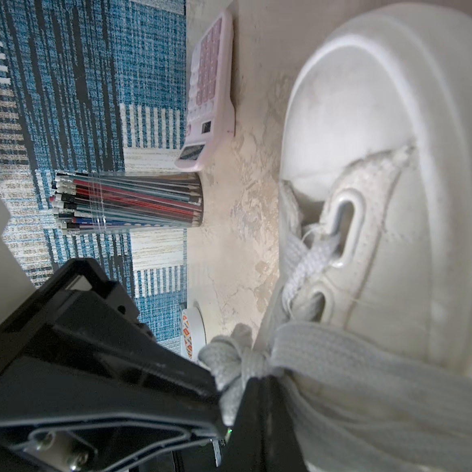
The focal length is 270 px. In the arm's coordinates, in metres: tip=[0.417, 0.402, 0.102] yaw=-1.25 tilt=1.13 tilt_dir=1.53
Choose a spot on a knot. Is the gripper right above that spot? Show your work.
Knot: at (230, 357)
Where the gripper would land: (408, 340)
Gap right in the image ≈ -0.016 m
Gap up in the image ≈ 0.005 m (measured parallel to the ground, though from here the point appears below the landing spot)
Image right, in the arm's axes = (cos(yaw), sin(yaw)) = (cos(-1.25), sin(-1.25)) = (0.315, -0.949)
Image up, in the arm's axes = (-sin(yaw), cos(yaw)) = (0.949, 0.315)
Move = gap right × image right + gap up × image up = -0.016 × (0.315, -0.949) + 0.005 × (0.949, 0.315) = (0.000, 0.017) m
Goal = tip + move = (0.417, 0.402) + (0.000, 0.017) = (0.417, 0.419) m
Distance to move = √(0.000² + 0.017²) = 0.017 m
Lined up (within 0.02 m)? 0.017 < 0.02, so yes
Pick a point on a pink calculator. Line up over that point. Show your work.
Pink calculator: at (211, 108)
Where the gripper would land: (408, 340)
Gap right in the image ≈ -0.202 m
Gap up in the image ≈ 0.146 m
Image right, in the arm's axes = (cos(yaw), sin(yaw)) = (cos(-1.25), sin(-1.25)) = (0.315, -0.949)
Image up, in the arm's axes = (-sin(yaw), cos(yaw)) = (0.949, 0.315)
Move = gap right × image right + gap up × image up = -0.202 × (0.315, -0.949) + 0.146 × (0.949, 0.315) = (0.075, 0.238) m
Goal = tip + move = (0.417, 0.402) + (0.075, 0.238) = (0.492, 0.640) m
Distance to move = √(0.075² + 0.238²) = 0.250 m
Already lined up (within 0.02 m)? 0.250 ≥ 0.02, so no
